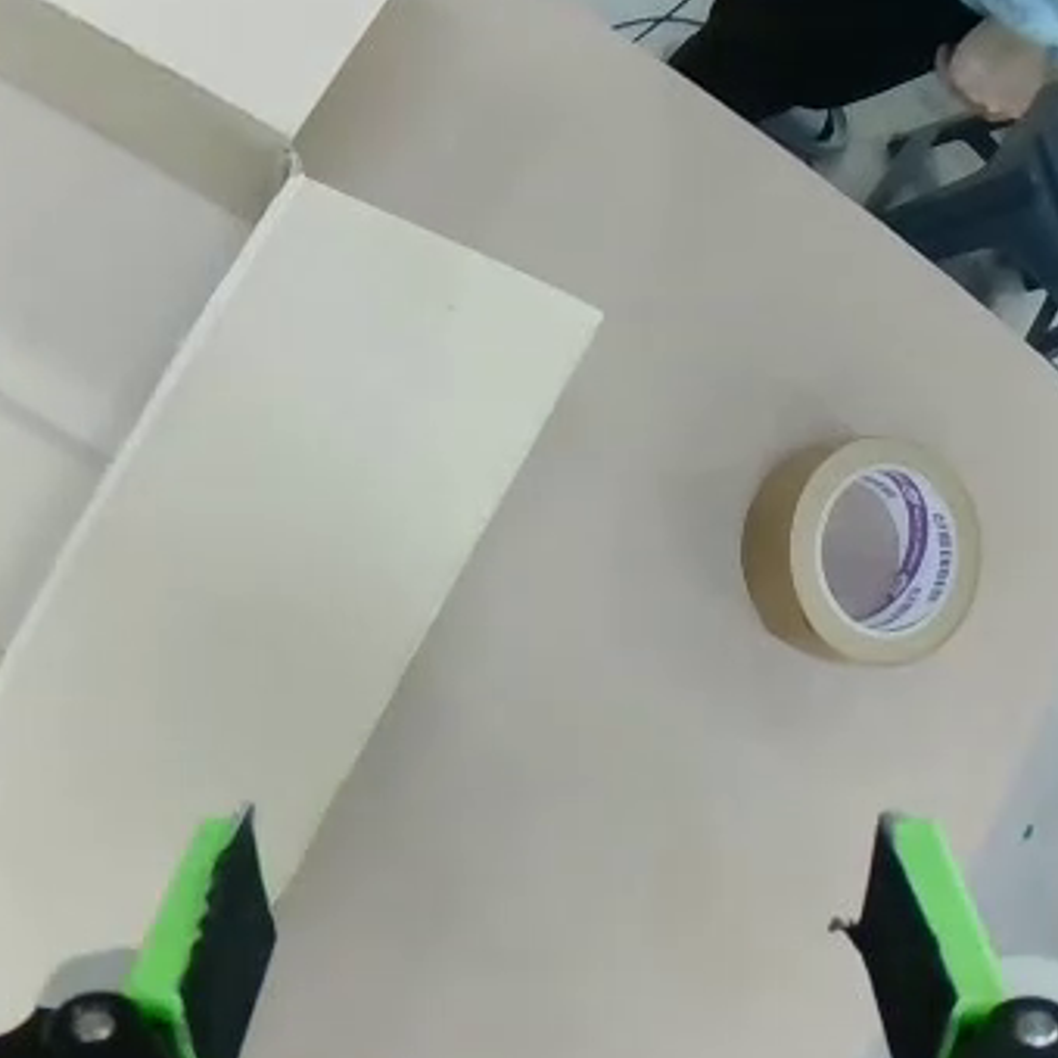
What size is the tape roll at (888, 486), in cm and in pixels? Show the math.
Actual size ≈ 10.3 cm
Edge pixels: (860, 440), (860, 661)
Apparent size = 661 - 440 = 221 px
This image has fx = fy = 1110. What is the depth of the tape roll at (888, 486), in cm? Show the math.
Distance = focal length · actual size / apparent size = 1110 · 10.3 / 221 = 51.7 cm
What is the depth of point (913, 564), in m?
0.545
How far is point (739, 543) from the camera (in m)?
0.538
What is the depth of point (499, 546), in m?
0.508
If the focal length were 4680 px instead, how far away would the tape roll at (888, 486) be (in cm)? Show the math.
Distance = focal length · actual size / apparent size = 4680 · 10.3 / 221 = 218.1 cm
